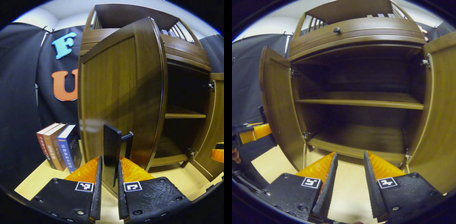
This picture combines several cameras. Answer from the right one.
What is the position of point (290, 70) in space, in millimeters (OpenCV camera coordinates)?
(-251, -219, 380)

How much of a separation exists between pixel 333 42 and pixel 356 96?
0.863 feet

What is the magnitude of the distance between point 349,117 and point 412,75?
1.705ft

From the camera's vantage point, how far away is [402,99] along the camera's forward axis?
0.33m

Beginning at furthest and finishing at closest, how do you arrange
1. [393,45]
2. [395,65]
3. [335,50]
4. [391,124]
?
[391,124] → [395,65] → [335,50] → [393,45]

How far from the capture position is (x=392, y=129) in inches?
23.82

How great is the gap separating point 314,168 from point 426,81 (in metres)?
0.34

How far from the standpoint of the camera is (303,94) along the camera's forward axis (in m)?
0.48

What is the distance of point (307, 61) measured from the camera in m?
0.40

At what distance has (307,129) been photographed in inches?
21.02

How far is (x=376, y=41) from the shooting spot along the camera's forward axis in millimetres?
213

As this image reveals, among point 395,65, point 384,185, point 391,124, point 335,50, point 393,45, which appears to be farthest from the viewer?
point 391,124

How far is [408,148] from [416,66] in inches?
15.65

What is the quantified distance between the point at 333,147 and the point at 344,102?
29.5cm

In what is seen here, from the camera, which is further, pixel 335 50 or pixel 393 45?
pixel 335 50

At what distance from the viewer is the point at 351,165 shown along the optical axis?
45.5 centimetres

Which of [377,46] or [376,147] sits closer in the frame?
[377,46]

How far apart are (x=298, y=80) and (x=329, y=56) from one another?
201 millimetres

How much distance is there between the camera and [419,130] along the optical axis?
10.02 inches

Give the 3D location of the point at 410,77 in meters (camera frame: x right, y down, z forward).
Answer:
(0.349, -0.210, 0.416)

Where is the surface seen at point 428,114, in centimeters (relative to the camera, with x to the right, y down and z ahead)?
(23.0, 0.7, 20.2)

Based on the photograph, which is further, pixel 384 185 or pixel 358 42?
pixel 358 42

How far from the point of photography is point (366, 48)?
0.27 meters
